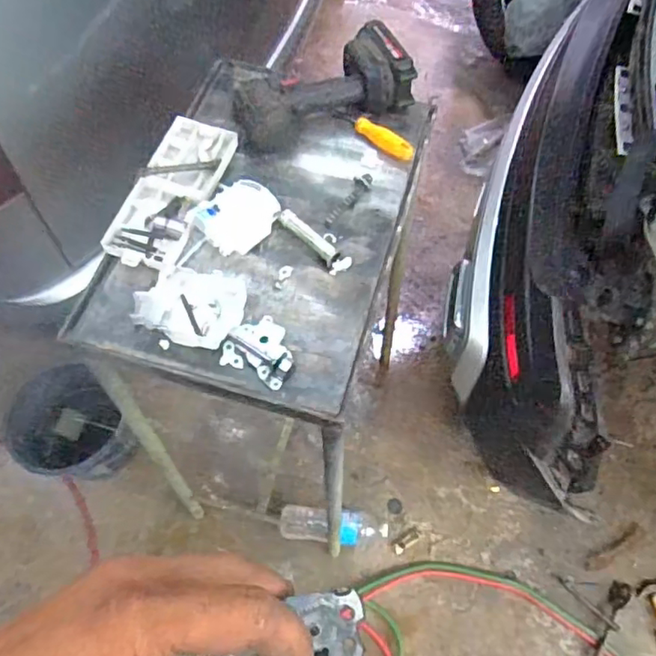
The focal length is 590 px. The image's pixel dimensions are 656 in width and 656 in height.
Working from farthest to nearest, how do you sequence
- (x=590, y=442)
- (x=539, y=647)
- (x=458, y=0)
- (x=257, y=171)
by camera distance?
1. (x=458, y=0)
2. (x=539, y=647)
3. (x=590, y=442)
4. (x=257, y=171)

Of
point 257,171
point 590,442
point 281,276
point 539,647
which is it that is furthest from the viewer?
point 539,647

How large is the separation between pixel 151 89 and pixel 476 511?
1.173 m

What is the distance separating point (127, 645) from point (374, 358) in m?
1.349

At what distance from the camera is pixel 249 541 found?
131.1cm

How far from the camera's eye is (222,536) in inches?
52.06

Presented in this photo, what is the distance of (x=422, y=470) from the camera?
140.9 centimetres

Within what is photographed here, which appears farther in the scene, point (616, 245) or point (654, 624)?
point (654, 624)

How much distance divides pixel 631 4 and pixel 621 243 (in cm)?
59.9

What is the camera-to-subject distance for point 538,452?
1.145m

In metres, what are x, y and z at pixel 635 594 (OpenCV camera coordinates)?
(0.671, 0.581, 1.277)

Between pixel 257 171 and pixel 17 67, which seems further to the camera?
pixel 17 67

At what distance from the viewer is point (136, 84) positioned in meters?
1.180

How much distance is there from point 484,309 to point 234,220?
71.5 centimetres

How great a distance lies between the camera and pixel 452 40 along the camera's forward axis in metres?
2.069

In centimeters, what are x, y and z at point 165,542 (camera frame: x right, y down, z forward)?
(-37.2, 49.0, 133.8)

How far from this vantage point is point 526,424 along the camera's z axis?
116.3cm

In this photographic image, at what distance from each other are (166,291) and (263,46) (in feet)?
3.629

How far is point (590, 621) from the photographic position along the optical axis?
1.262m

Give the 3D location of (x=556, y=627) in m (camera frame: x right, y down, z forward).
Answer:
(0.487, 0.639, 1.250)

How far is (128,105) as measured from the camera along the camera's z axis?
3.877 feet

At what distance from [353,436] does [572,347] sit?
60.8cm
